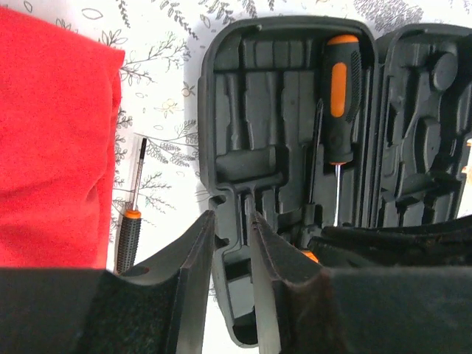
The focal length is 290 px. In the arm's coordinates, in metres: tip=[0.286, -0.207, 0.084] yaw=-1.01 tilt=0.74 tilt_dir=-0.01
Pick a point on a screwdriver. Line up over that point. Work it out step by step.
Screwdriver: pixel (341, 55)
Spot straight below the gripper: (187, 181)
Error right in the picture: about 0.110 m
Error up in the picture: about 0.091 m
Picture right, in the arm's axes = (cos(yaw), sin(yaw)) = (cos(-1.01), sin(-1.01)) = (0.532, -0.847)
Picture up, in the arm's axes = (-sin(yaw), cos(yaw)) = (0.847, 0.532)
Move = error right * picture right + error up * picture up = 0.110 * (0.532, -0.847) + 0.091 * (0.847, 0.532) = (0.136, -0.045) m
New position = tip + move = (0.286, -0.207) + (0.136, -0.045) = (0.422, -0.252) m
Length of the move = sqrt(0.136^2 + (-0.045)^2) = 0.143 m
Lined up before moving (within 0.02 m)? 0.143 >= 0.02, so no
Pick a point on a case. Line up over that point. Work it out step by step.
Case: pixel (403, 180)
Spot straight below the gripper: (187, 181)
Error right in the picture: about 0.238 m
Error up in the picture: about -0.024 m
Picture right, in the arm's axes = (cos(yaw), sin(yaw)) = (cos(-1.01), sin(-1.01)) = (0.532, -0.847)
Picture up, in the arm's axes = (-sin(yaw), cos(yaw)) = (0.847, 0.532)
Move = error right * picture right + error up * picture up = 0.238 * (0.532, -0.847) + (-0.024) * (0.847, 0.532) = (0.106, -0.214) m
New position = tip + move = (0.286, -0.207) + (0.106, -0.214) = (0.392, -0.421) m
Length of the move = sqrt(0.106^2 + (-0.214)^2) = 0.239 m
Lined up before moving (within 0.02 m)? 0.239 >= 0.02, so no
